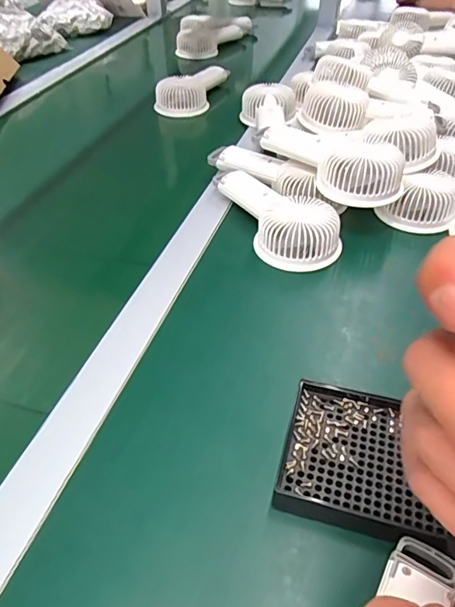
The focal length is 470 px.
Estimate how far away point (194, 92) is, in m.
0.770
